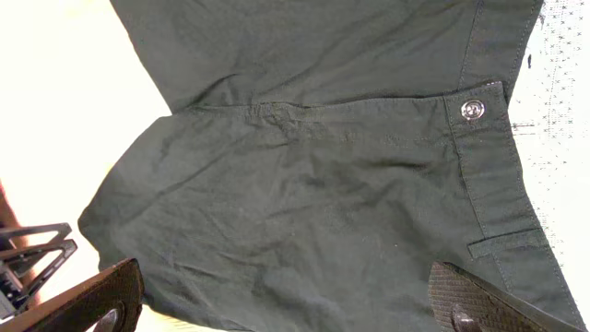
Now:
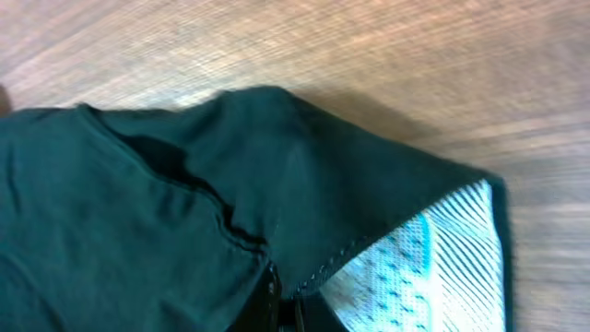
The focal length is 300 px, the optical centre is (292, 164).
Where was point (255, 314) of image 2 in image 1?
on the gripper
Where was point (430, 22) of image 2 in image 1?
out of view
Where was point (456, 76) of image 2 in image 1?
out of view
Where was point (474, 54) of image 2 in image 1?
out of view
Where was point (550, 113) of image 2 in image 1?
out of view
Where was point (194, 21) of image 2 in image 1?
out of view
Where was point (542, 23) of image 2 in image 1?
out of view
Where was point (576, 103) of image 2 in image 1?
out of view
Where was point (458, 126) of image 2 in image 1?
out of view
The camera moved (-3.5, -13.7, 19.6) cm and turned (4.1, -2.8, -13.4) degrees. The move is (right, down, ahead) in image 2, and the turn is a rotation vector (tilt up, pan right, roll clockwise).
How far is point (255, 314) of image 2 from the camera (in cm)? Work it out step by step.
In image 1: it moves with the camera, so can't triangulate
Depth by eye: about 6.0 cm
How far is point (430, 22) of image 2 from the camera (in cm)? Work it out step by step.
In image 1: out of view, so can't triangulate
Depth by eye: about 10.5 cm
